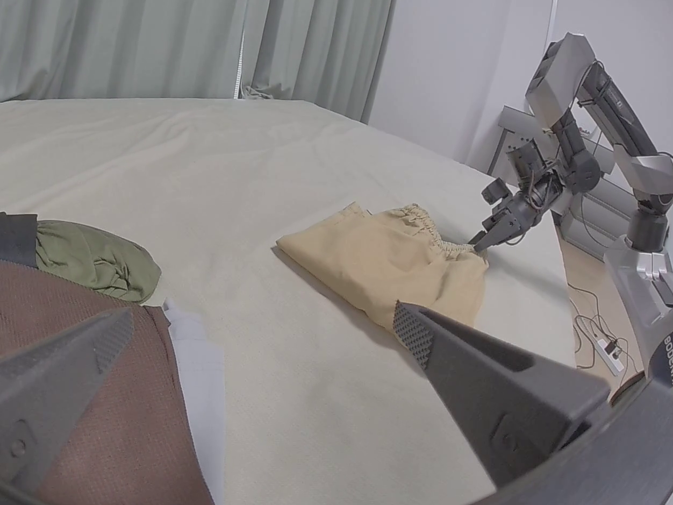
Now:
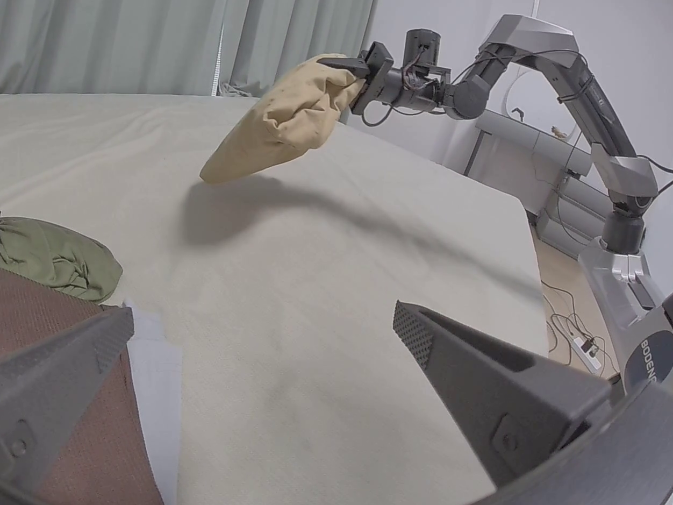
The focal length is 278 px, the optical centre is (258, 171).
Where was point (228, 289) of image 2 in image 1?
[265, 290]
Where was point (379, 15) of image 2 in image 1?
[397, 16]
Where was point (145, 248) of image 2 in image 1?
[182, 250]
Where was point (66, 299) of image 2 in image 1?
[108, 300]
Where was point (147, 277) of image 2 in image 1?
[185, 279]
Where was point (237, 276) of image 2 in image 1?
[273, 277]
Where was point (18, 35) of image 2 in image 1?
[43, 42]
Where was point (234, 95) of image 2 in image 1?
[256, 97]
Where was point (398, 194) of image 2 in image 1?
[424, 195]
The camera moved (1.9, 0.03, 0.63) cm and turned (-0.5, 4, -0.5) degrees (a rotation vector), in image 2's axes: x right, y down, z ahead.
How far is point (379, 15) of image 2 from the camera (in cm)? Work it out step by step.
Same point in image 1: (397, 16)
Lens distortion: too large to triangulate
Depth: about 196.3 cm
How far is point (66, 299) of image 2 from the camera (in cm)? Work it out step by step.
Same point in image 1: (108, 300)
Lens distortion: too large to triangulate
Depth: about 19.0 cm
